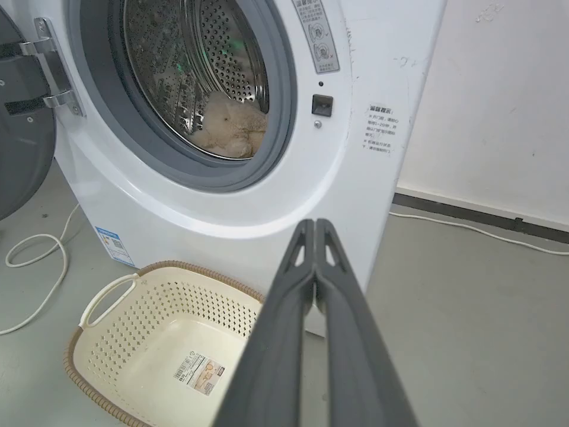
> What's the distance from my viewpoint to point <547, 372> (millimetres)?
524mm
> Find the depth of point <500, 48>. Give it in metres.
0.619m
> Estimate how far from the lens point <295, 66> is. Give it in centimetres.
33.4cm
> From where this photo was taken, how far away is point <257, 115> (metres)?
0.630m
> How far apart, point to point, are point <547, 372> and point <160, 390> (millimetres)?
776mm
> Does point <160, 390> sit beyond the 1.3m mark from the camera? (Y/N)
N
